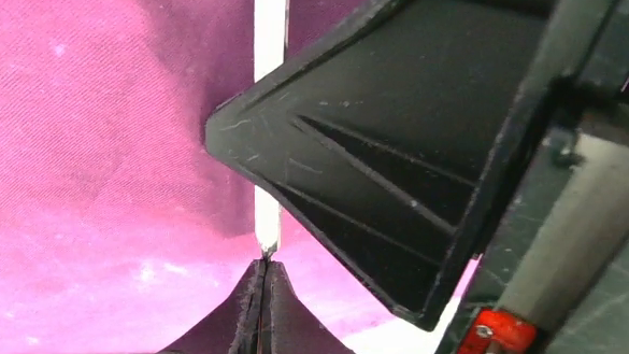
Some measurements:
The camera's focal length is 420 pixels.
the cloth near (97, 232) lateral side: Left
